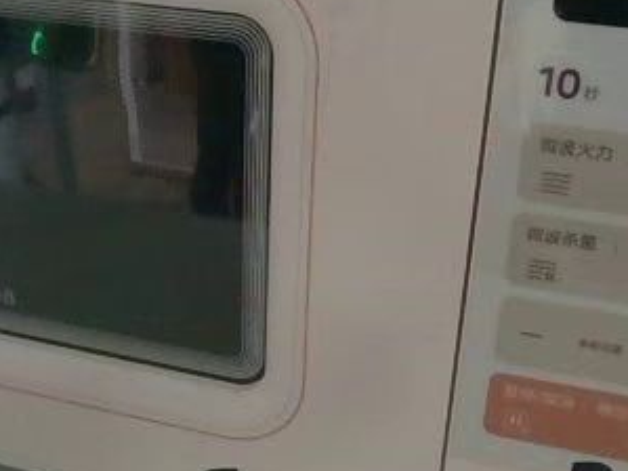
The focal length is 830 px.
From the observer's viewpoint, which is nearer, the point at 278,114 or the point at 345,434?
the point at 278,114

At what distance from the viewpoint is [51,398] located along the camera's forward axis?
31.1 cm

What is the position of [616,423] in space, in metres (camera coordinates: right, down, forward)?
(0.091, 0.056, 0.244)

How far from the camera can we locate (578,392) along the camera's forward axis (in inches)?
9.59

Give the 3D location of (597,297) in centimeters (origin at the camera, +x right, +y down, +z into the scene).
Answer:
(8.1, 1.8, 23.1)

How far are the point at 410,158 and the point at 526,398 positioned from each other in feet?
0.269

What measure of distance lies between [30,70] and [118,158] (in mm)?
39

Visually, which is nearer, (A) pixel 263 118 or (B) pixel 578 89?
(B) pixel 578 89

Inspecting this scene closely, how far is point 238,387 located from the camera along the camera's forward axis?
0.284 m

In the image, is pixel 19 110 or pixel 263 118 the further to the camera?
pixel 19 110

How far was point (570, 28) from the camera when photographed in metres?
0.207

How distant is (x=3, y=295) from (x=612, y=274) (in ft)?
0.687

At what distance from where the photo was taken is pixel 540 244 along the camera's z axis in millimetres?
231

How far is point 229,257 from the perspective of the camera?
0.269 m

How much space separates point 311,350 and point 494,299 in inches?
2.47

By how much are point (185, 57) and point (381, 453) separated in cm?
14.0

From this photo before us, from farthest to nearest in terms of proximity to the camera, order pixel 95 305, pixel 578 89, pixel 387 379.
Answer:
pixel 95 305 → pixel 387 379 → pixel 578 89

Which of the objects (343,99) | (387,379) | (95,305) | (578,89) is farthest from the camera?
(95,305)

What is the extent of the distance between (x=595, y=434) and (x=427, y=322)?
61 mm

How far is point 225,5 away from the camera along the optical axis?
23.5 cm

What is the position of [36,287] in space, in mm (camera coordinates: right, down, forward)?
(-97, 18, 298)

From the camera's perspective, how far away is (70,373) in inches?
11.99

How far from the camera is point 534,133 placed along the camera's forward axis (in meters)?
0.220
